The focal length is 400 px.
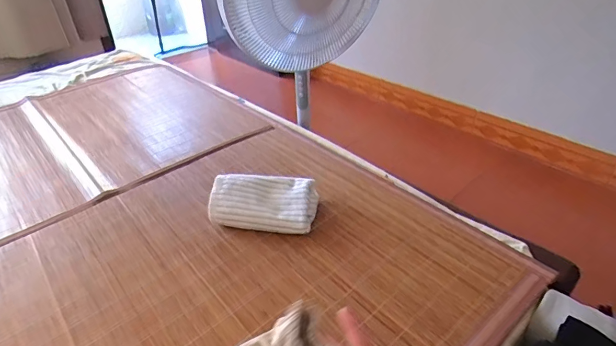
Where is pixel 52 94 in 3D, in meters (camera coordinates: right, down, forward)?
(-0.830, -0.254, 1.314)

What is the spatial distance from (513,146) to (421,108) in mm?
483

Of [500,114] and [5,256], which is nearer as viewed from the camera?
[5,256]

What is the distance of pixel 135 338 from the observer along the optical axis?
23.13 inches

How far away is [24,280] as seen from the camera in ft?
2.248

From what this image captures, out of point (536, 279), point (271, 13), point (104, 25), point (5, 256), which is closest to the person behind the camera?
point (536, 279)

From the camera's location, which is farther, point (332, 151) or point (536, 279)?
point (332, 151)

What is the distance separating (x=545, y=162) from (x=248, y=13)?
1396mm

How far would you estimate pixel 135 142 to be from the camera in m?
1.048

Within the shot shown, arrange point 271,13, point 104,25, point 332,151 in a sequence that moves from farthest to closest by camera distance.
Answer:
point 104,25 → point 332,151 → point 271,13

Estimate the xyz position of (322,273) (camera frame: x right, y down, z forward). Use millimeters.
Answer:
(24, 166, 671)

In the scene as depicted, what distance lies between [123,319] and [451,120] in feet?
5.621

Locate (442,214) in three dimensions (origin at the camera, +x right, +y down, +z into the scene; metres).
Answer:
(0.257, 0.079, 0.772)

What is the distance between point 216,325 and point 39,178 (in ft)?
2.027

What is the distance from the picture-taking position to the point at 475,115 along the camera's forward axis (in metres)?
1.796

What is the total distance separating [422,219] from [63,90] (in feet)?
4.057

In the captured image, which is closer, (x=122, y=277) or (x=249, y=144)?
(x=122, y=277)

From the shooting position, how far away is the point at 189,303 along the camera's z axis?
24.95 inches

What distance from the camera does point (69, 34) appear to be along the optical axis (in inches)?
86.65

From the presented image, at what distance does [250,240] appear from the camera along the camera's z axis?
29.20 inches

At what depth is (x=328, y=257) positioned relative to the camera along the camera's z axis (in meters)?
0.698

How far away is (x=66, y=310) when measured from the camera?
0.631m

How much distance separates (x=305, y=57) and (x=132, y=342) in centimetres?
71.8
